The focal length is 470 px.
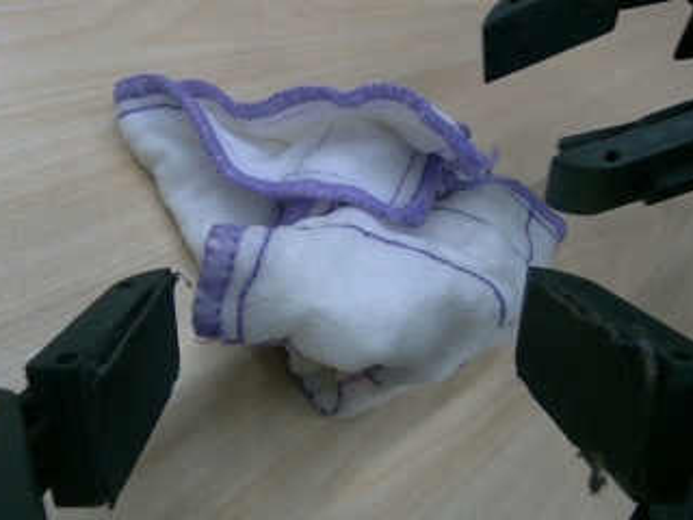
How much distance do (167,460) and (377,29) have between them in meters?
0.233

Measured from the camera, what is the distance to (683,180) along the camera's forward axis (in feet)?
0.378

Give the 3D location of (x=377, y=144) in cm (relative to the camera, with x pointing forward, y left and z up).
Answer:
(14.9, -1.0, 3.6)

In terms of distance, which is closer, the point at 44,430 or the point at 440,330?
the point at 44,430

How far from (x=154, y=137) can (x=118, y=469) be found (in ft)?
0.370

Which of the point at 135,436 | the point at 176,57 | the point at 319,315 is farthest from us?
the point at 176,57

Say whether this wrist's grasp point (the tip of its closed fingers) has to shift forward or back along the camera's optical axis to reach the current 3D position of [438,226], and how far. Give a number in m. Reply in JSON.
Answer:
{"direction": "forward", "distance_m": 0.031}

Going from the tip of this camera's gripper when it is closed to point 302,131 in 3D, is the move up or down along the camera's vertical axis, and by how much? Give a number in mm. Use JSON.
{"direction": "up", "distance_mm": 50}

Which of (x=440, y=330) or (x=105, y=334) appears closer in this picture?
(x=105, y=334)

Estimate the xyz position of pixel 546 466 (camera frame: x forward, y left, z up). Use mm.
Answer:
(156, -64, -67)

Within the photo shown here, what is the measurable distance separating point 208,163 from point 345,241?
0.233 feet

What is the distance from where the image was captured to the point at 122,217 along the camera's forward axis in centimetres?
14.2

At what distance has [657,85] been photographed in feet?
1.174

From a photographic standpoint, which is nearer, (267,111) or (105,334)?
(105,334)

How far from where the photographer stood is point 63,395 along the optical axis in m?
0.060

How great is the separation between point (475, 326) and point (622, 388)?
0.168 ft

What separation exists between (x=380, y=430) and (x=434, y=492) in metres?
0.023

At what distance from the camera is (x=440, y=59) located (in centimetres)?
26.4

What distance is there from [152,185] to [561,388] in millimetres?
132

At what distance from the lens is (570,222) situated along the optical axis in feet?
0.756

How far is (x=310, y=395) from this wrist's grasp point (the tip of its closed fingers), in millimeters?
41

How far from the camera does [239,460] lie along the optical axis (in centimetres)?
12.1

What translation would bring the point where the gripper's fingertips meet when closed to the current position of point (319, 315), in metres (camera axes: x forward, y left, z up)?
(-0.016, 0.007, -0.004)

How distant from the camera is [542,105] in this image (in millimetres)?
279

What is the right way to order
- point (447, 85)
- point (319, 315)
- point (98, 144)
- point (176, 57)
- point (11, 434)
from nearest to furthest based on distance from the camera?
point (11, 434) < point (319, 315) < point (98, 144) < point (176, 57) < point (447, 85)

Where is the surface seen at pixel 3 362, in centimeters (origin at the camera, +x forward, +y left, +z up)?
(11.0, 8.6, -2.6)

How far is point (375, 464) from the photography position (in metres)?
0.135
